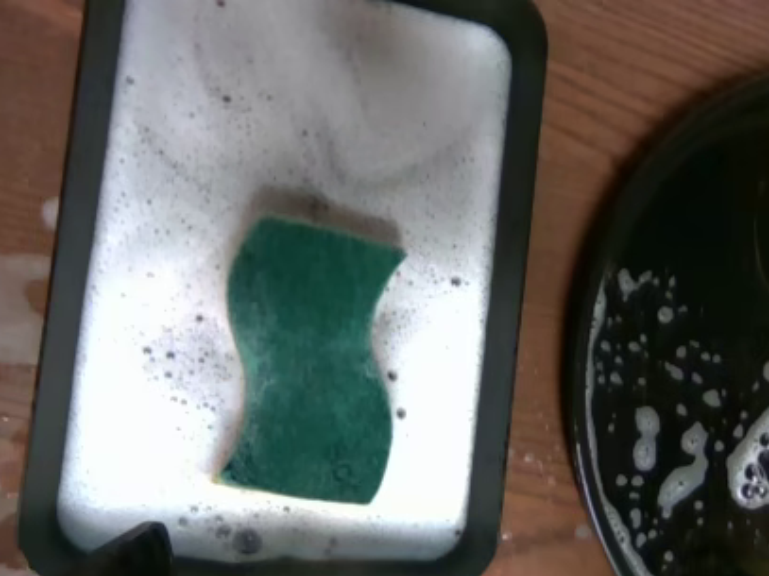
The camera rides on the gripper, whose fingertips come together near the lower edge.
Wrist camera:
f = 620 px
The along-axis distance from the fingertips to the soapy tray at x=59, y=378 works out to 0.140 m.
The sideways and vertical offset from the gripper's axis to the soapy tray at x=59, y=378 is 0.145 m left and 0.048 m down.
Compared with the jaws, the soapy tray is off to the left.
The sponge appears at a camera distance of 0.255 m.
